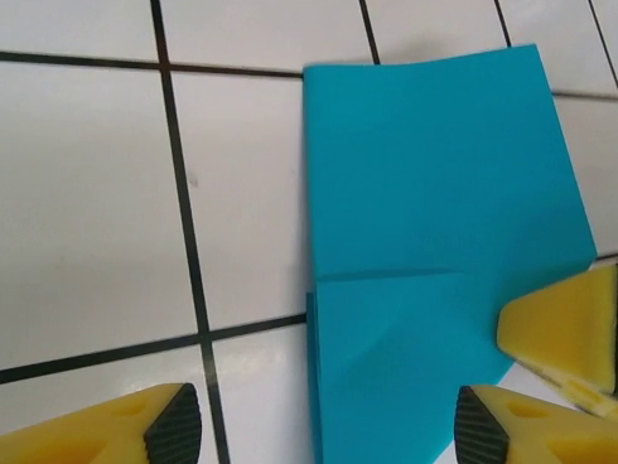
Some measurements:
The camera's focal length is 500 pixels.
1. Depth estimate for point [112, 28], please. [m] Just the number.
0.180
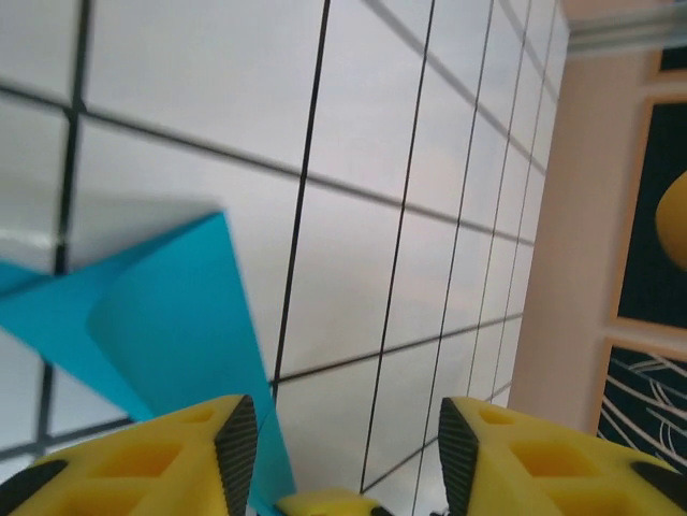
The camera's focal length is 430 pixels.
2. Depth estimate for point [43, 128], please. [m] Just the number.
0.116
